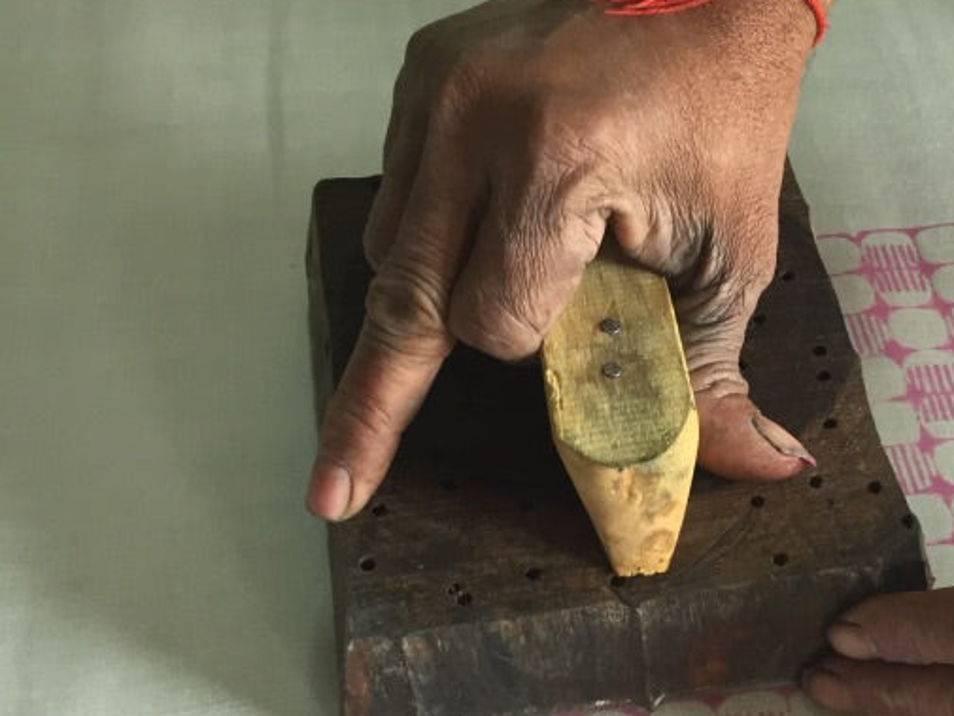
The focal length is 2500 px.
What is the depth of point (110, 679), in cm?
69.4
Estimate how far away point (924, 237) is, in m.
0.833
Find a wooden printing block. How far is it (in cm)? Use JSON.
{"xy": [535, 560], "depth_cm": 67.2}
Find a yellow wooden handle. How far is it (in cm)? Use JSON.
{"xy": [626, 412], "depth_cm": 64.9}
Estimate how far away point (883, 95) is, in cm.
88.6
